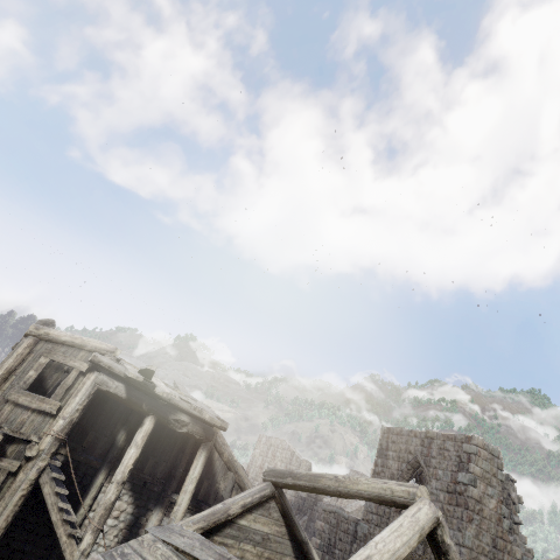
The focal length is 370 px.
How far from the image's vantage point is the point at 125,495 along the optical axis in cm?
1429

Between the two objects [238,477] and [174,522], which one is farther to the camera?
[238,477]

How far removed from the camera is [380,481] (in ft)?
25.9

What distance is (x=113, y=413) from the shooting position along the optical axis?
14.5m

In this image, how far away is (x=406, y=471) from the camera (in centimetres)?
1863

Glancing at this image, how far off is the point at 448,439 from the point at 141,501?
13129mm

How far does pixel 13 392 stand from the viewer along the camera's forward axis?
37.5ft

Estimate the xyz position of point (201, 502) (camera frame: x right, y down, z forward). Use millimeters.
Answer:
(-2862, 8385, 15348)

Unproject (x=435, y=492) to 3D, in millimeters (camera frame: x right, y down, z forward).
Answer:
(6980, 9335, 16792)

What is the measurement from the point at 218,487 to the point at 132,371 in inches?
274

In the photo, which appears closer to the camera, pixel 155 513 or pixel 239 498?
pixel 239 498

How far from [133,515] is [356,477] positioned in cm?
968

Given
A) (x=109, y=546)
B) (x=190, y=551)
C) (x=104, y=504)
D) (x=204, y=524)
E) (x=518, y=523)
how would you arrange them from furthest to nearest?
1. (x=518, y=523)
2. (x=109, y=546)
3. (x=104, y=504)
4. (x=204, y=524)
5. (x=190, y=551)

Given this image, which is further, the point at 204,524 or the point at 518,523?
the point at 518,523

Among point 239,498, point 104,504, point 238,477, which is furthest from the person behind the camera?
point 238,477

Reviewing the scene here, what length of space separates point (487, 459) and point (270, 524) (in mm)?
11349

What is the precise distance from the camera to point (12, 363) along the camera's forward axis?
1154 centimetres

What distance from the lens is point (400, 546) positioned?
6.07 metres

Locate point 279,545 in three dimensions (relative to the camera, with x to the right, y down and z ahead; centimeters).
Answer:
(7, 679, 1030)

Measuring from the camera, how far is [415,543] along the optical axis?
6301 millimetres

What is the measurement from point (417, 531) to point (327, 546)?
19186 mm

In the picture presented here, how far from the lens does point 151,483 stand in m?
14.5

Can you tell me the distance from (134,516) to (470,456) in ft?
44.1
